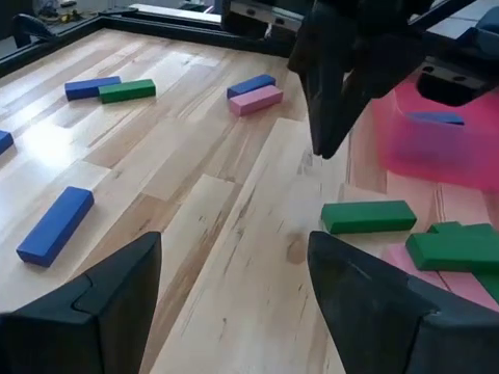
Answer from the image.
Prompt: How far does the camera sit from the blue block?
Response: 10.7 inches

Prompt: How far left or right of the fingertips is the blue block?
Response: left by 5.2 inches

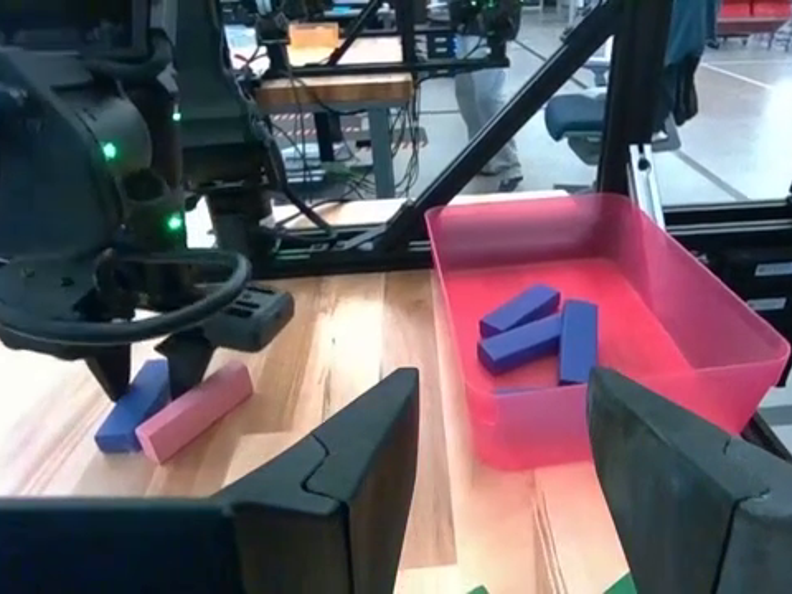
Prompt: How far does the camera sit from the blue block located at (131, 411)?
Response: 13.4 inches

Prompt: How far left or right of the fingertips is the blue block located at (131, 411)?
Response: left by 8.8 inches

